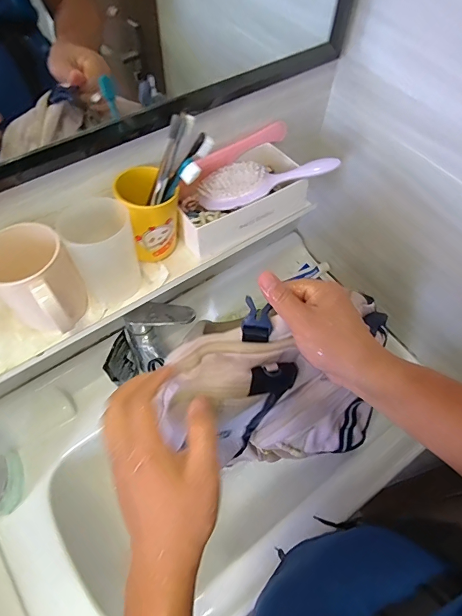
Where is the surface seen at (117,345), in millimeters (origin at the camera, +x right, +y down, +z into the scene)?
(-189, 62, 671)

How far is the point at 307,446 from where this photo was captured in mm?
647

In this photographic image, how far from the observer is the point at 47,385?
0.706m

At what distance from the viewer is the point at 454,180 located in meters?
0.524

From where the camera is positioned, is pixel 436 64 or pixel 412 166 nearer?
pixel 436 64

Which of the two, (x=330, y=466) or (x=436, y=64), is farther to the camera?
(x=330, y=466)

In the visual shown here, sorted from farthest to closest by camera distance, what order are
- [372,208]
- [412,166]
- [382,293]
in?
1. [382,293]
2. [372,208]
3. [412,166]

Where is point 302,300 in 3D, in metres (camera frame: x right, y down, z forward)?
(0.072, -0.007, 0.404)

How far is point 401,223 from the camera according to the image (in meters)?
0.637

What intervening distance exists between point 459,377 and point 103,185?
645mm

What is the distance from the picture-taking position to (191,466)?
31.2 cm

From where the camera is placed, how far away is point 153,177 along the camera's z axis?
493 mm

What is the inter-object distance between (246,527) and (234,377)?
51.0cm

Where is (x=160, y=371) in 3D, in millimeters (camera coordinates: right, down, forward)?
(-64, 58, 369)

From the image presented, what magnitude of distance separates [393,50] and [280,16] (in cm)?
22.5

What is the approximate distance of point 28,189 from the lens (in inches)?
17.66

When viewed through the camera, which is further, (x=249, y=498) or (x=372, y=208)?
(x=249, y=498)

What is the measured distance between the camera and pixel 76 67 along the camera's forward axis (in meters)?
0.612

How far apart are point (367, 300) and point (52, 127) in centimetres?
54.7

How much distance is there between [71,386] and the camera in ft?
2.383

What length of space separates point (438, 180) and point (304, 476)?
0.568 meters

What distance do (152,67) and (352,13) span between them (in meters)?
0.663

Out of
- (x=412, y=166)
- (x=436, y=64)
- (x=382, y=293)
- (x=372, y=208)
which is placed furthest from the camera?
(x=382, y=293)
